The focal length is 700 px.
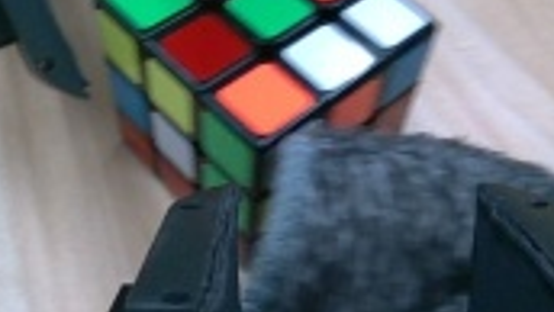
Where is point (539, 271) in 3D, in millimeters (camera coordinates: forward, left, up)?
(79, -30, -13)

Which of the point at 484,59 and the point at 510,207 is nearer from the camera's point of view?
the point at 510,207

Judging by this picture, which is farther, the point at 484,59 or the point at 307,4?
the point at 484,59

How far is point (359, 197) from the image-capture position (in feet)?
0.430

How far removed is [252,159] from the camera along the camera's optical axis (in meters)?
0.138

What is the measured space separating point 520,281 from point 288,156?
0.209 ft

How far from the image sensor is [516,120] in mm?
219

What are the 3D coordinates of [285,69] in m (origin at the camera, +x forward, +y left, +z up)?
(0.148, -0.002, 0.018)

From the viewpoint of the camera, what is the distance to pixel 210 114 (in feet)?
0.472

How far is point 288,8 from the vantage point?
15.7cm

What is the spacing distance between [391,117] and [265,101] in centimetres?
4.5

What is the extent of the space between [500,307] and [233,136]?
0.223 feet

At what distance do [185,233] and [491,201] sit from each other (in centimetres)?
4.1

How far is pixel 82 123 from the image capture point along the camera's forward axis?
0.675ft

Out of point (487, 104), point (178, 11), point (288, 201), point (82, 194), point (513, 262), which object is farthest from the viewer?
point (487, 104)

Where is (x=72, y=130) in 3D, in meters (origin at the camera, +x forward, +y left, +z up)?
(0.204, 0.059, 0.007)

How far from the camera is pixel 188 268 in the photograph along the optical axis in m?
0.077

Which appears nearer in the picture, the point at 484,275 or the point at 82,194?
the point at 484,275

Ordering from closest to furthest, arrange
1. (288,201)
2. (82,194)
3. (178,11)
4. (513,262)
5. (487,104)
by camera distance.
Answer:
(513,262) → (288,201) → (178,11) → (82,194) → (487,104)

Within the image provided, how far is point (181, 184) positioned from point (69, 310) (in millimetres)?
42

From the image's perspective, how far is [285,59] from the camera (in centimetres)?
14.9

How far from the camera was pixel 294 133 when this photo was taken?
0.468ft
